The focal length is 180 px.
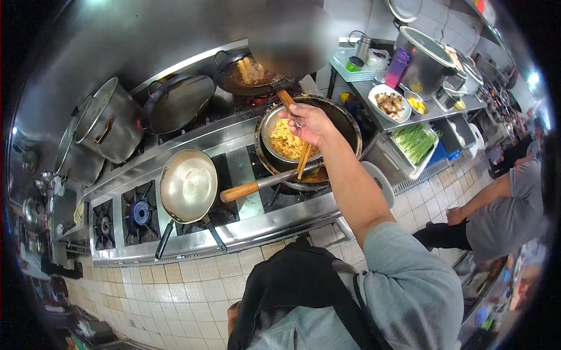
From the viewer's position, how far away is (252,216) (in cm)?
66.5

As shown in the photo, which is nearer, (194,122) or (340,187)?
(340,187)

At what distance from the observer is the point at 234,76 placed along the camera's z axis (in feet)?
2.208

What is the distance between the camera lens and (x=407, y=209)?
1329mm

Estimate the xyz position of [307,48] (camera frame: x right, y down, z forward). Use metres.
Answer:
(0.137, -0.643, 0.739)

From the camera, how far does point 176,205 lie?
63.1 centimetres

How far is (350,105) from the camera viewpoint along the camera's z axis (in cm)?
104.4

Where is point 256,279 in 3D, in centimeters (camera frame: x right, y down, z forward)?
(-6.2, 26.9, 40.9)

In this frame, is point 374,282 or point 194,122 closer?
point 374,282

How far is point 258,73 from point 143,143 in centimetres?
62.7

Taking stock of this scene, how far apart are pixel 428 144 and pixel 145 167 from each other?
1560mm

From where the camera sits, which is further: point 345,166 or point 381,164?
point 381,164

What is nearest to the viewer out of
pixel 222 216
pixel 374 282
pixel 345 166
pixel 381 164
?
pixel 374 282

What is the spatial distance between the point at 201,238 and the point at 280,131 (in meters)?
0.510

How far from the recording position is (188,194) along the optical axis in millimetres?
658

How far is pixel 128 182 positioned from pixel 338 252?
1.474 m

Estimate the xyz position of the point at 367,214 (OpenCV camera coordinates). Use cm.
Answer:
(17.5, 7.8, 32.8)

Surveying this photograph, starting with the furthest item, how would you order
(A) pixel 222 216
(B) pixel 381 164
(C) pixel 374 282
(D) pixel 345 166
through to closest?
(B) pixel 381 164, (A) pixel 222 216, (D) pixel 345 166, (C) pixel 374 282

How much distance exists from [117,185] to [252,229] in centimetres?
81.3

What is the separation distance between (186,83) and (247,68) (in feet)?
1.000

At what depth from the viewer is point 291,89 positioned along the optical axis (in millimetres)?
717

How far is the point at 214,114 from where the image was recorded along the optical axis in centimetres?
70.5

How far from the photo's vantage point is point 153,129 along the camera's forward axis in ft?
2.200
